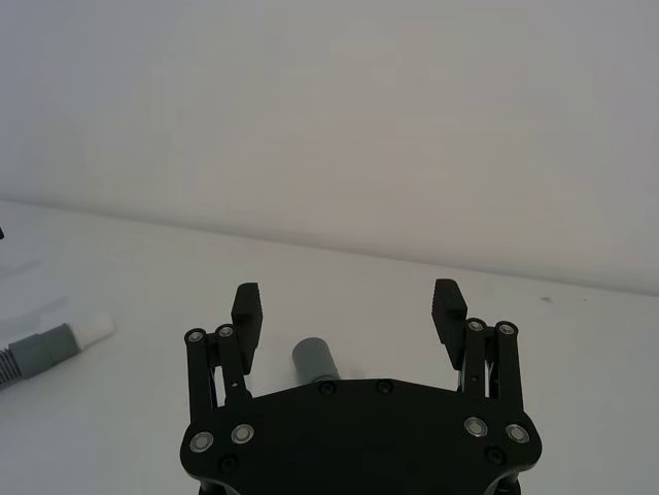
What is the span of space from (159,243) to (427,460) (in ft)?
1.326

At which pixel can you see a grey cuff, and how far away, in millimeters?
[313,362], 269 millimeters

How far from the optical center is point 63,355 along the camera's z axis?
29.3 cm

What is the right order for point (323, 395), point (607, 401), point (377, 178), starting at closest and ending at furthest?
1. point (323, 395)
2. point (607, 401)
3. point (377, 178)

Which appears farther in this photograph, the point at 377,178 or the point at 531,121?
the point at 377,178

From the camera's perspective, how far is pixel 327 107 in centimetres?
38.1

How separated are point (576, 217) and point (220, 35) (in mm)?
376

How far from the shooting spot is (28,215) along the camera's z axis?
478 millimetres

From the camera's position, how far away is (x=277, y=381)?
11.50 inches

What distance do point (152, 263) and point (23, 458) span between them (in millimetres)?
200

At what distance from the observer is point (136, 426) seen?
0.257m

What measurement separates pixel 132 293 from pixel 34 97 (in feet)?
0.870

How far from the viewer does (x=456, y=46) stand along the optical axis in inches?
13.00

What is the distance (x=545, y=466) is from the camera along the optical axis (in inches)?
9.69

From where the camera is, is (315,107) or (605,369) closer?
(605,369)

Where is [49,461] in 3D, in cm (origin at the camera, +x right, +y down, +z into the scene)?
(-16.6, 12.6, 23.6)

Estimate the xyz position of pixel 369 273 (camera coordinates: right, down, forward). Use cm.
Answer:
(3.7, 2.6, 40.3)

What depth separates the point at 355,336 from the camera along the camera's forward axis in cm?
33.2
